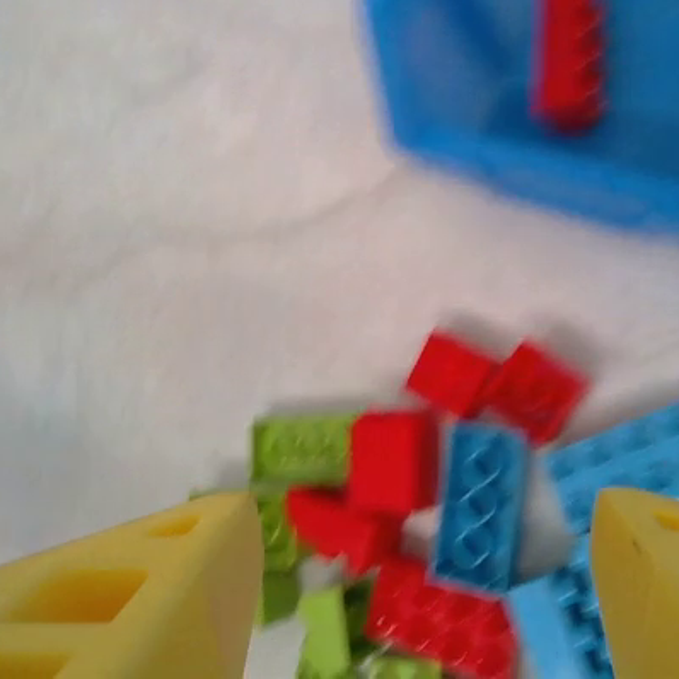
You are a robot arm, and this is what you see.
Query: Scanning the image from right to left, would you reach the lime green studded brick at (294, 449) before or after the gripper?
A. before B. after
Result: B
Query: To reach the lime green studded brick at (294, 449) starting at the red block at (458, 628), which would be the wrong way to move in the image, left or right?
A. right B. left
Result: A
